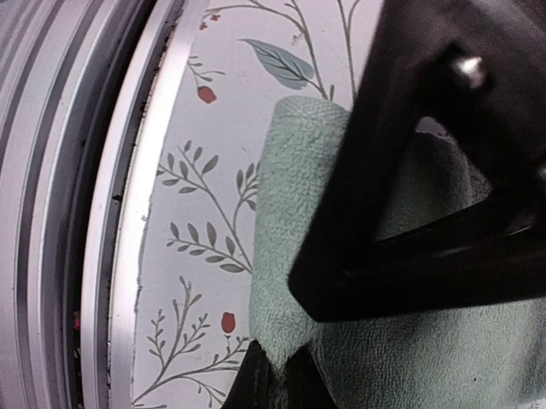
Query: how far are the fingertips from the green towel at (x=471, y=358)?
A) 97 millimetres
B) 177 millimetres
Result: A
